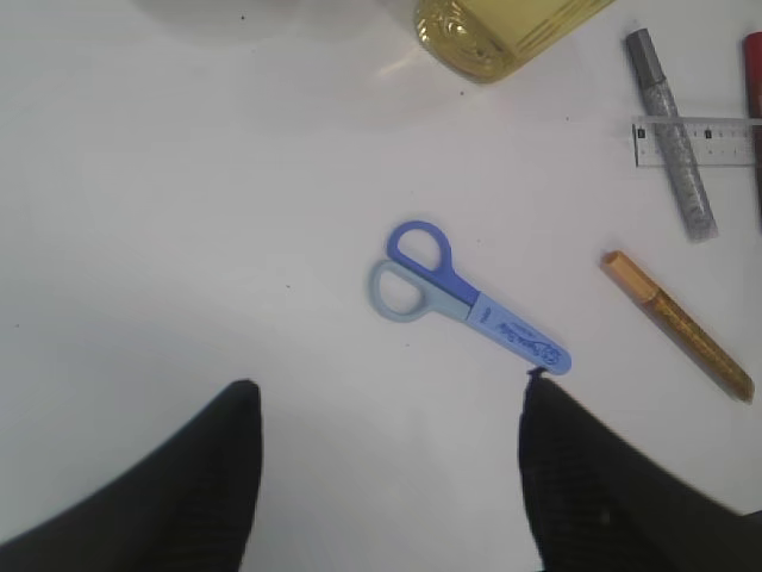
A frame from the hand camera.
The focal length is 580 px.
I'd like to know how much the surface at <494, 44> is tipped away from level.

85°

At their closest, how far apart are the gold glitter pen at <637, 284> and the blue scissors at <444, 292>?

5.1 centimeters

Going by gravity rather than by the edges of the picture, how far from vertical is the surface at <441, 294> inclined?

84°

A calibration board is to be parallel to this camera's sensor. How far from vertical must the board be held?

71°

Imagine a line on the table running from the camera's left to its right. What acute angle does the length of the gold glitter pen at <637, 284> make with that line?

39°

